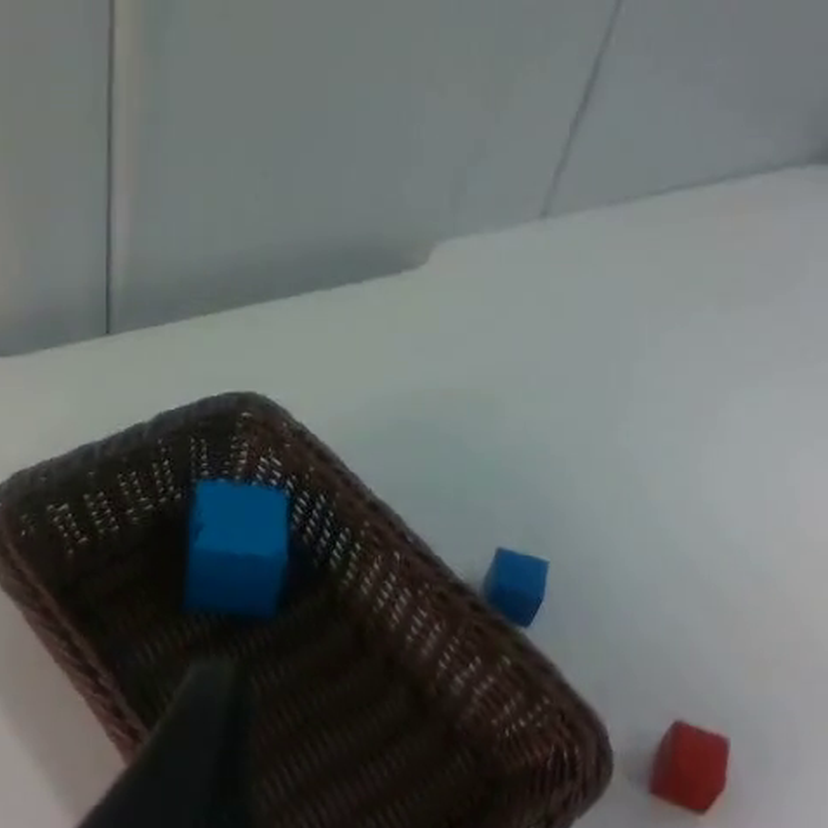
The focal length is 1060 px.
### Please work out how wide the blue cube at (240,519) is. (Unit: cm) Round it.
5

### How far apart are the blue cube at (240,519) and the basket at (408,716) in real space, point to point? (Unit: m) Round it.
0.13

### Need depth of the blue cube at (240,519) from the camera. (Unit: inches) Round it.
22

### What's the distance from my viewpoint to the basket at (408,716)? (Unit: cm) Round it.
54

